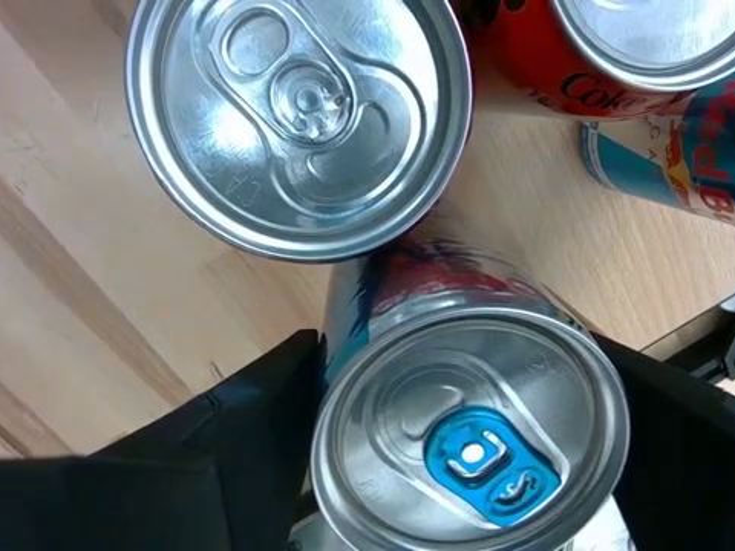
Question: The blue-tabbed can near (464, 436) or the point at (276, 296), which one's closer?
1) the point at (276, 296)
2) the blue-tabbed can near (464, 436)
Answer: 2

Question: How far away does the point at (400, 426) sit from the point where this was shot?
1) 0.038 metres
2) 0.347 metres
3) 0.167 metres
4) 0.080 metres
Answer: 4

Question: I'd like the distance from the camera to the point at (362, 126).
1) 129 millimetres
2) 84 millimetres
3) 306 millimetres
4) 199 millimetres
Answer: 2

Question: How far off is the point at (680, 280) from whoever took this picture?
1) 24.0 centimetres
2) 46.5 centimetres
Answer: 1

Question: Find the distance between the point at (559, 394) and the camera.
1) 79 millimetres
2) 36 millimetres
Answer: 1

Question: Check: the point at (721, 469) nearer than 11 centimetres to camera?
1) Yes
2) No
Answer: 1

